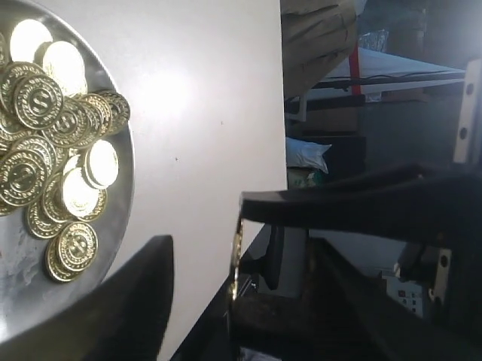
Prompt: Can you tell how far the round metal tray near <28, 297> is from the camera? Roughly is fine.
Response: about 24 cm

